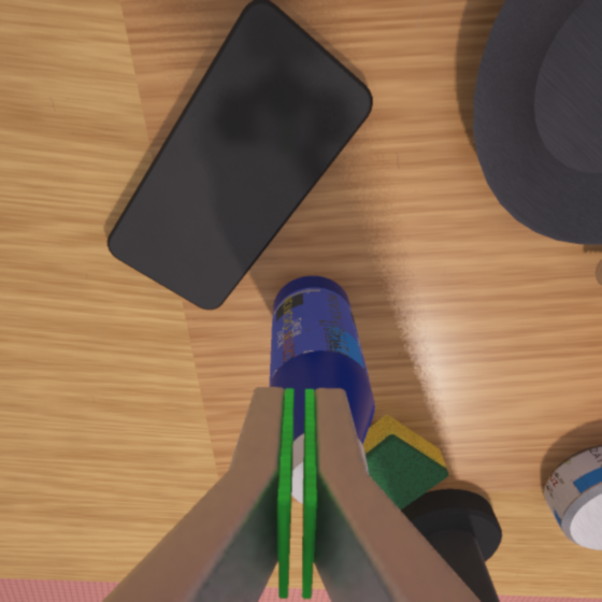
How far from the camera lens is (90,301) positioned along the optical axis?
26.9cm

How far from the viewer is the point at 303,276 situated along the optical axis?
26.5cm

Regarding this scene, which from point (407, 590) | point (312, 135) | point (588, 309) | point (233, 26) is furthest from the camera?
point (588, 309)

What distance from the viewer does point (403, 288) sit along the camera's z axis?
27.1 cm

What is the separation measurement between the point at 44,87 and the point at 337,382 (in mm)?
190

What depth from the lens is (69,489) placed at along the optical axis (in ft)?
1.144

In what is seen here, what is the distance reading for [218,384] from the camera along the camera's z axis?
303 mm

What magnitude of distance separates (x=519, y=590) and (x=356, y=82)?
1.582 feet

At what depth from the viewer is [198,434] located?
0.325 metres

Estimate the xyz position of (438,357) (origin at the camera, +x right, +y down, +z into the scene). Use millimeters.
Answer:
(89, 37, 297)

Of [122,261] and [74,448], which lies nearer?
[122,261]

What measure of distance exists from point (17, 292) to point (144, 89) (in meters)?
0.141

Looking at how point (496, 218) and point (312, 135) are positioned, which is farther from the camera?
point (496, 218)

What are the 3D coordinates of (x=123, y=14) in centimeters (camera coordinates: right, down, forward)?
(-7.8, -12.5, 19.9)

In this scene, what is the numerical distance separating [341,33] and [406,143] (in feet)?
0.195

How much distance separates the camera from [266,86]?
208mm

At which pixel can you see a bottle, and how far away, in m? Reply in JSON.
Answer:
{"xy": [318, 356], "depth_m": 0.197}

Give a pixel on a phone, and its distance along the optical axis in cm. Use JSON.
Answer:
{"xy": [240, 157], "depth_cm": 22.3}

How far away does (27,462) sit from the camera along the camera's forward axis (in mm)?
333

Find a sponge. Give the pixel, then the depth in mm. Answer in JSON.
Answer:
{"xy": [402, 461], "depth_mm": 309}
